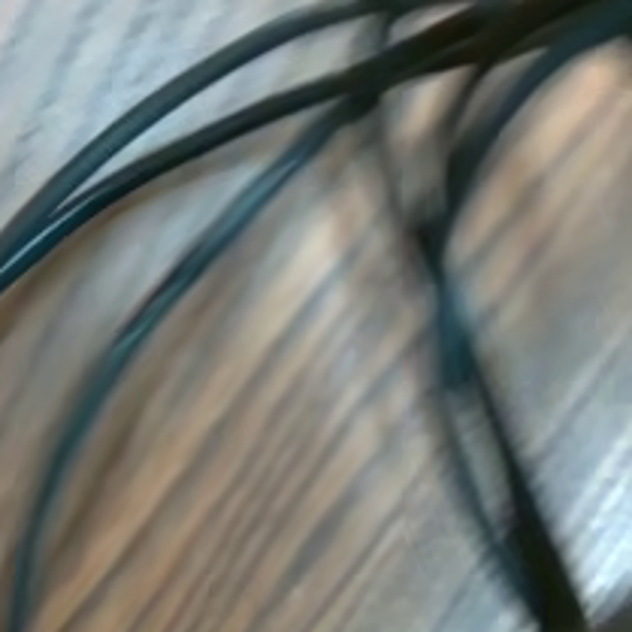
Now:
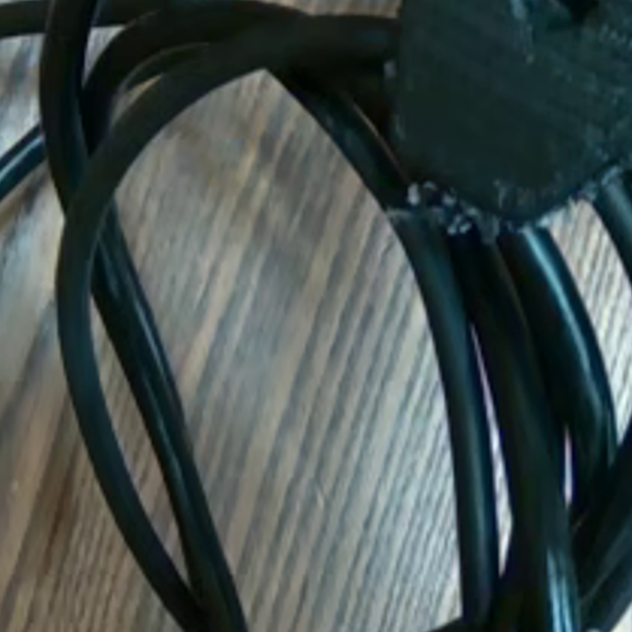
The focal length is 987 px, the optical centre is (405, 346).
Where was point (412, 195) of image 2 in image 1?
moved
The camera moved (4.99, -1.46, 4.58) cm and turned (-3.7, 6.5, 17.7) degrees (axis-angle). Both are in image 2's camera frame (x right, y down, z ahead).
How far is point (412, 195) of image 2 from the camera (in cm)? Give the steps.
Match in image 1: it moved, so can't triangulate
Depth ~ 8.4 cm
